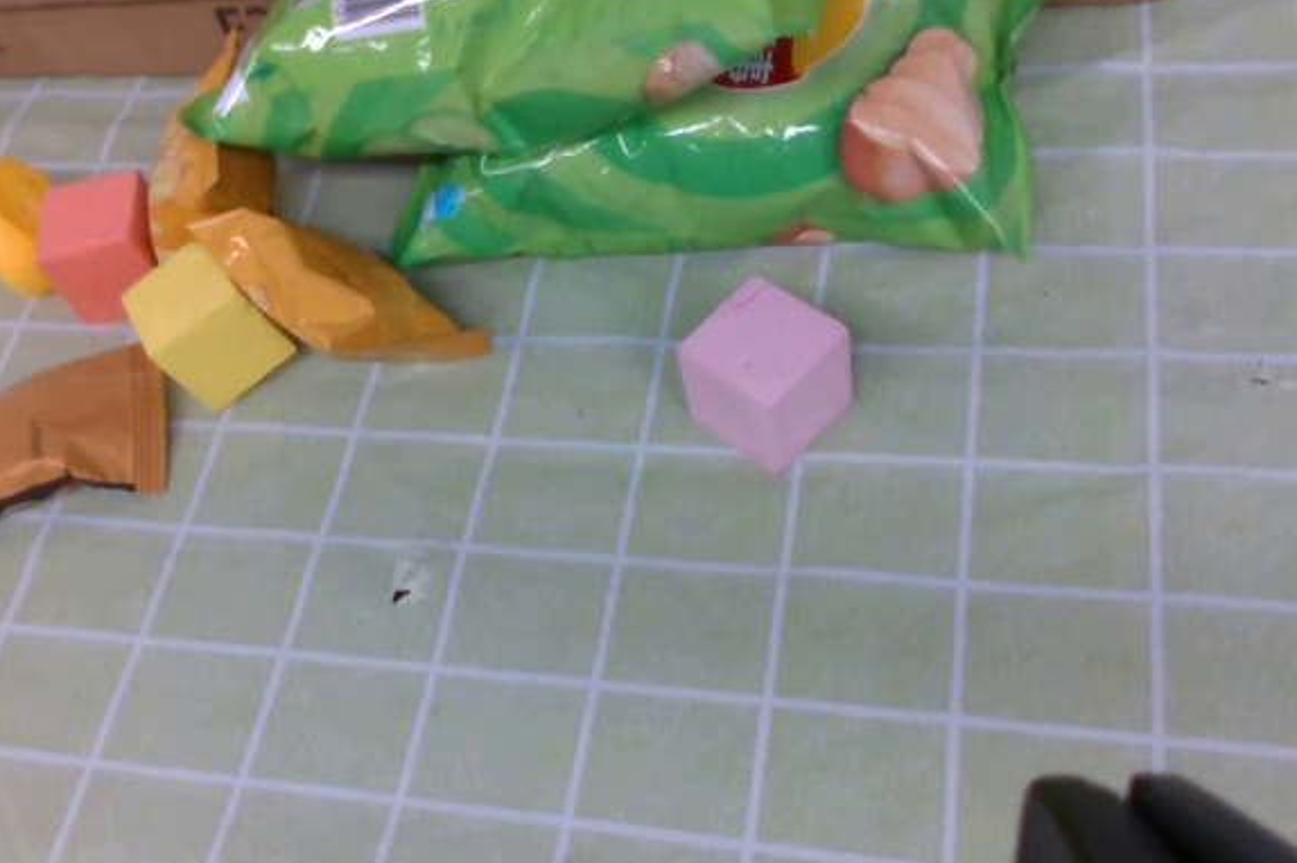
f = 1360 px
- depth of the pink cube at x=767, y=362
In inches, please. Number only.
= 15.0
- Do you know how wide the pink cube at x=767, y=362 is (inches)? Number only.
= 1.9
